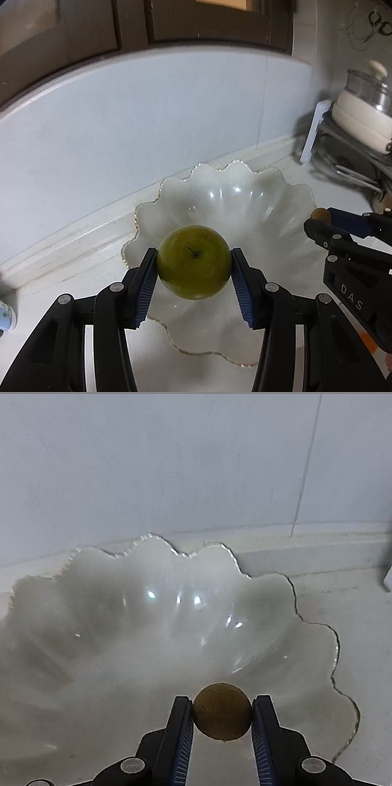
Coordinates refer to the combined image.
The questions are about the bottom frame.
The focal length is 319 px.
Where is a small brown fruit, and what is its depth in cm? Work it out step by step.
Pixel: (221, 712)
Edge pixels: (214, 739), (230, 683)
Size in pixels = √((230 − 214)² + (739 − 683)²) = 58 px
True size ≈ 2.2 cm
Distance = focal length × true size / size in pixels = 319 × 2.2 / 58 = 12.1 cm
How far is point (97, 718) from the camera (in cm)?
23.3
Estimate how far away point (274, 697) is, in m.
0.237
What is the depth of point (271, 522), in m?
0.312
